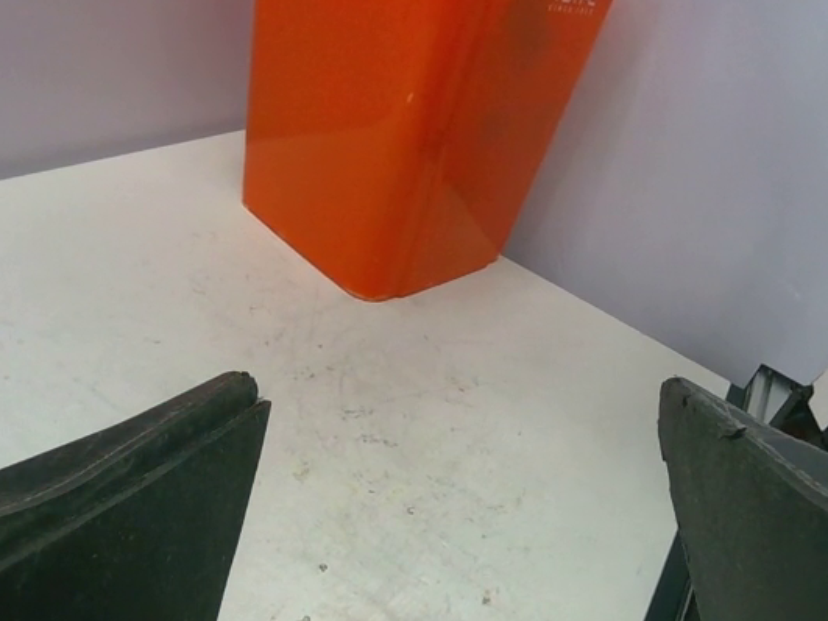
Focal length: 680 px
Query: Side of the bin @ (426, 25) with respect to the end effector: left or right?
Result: Left.
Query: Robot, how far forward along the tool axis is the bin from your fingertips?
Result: 41.3 cm.
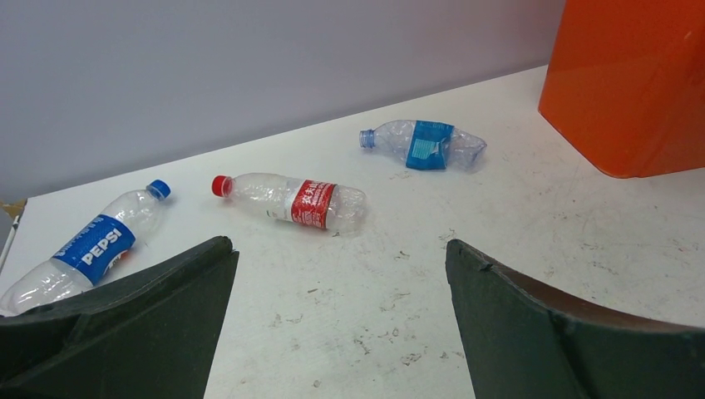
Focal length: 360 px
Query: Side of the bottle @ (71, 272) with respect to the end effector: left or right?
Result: Left.
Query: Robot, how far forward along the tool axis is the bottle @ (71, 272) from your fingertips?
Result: 12.2 cm.
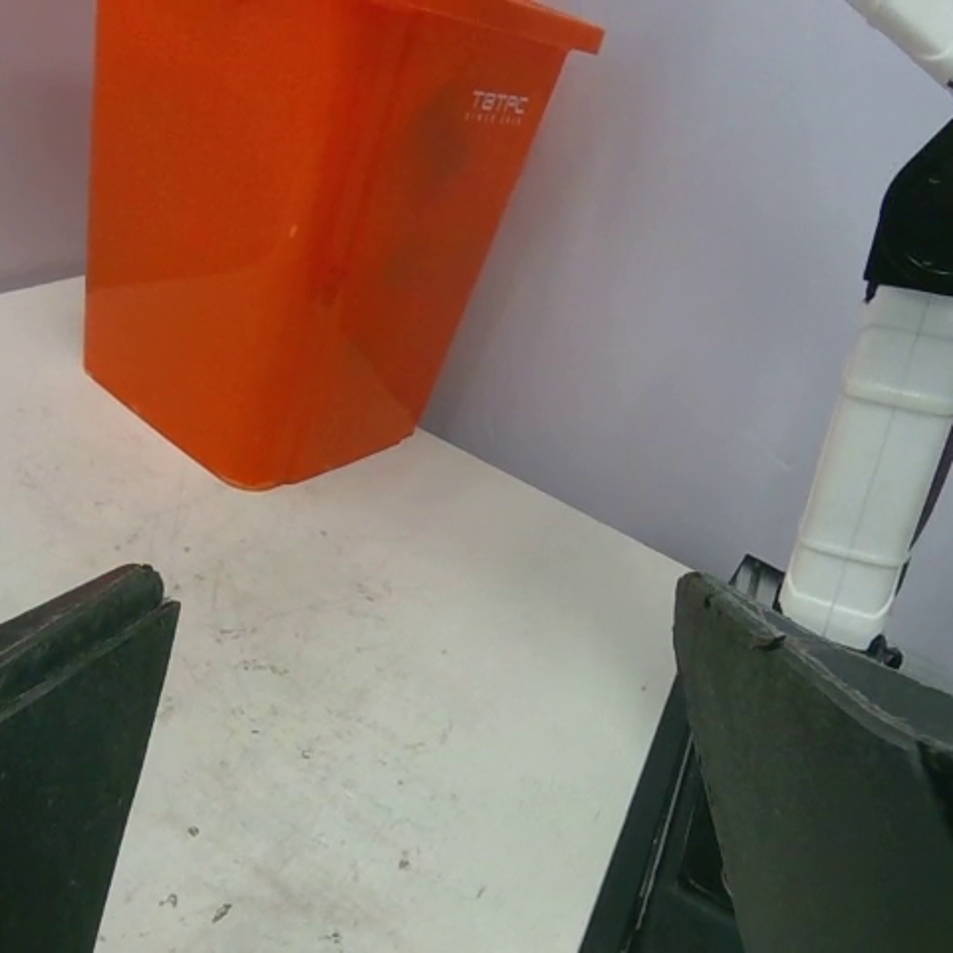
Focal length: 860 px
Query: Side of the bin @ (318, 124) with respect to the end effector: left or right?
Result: Left.
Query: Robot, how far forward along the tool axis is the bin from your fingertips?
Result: 41.0 cm.
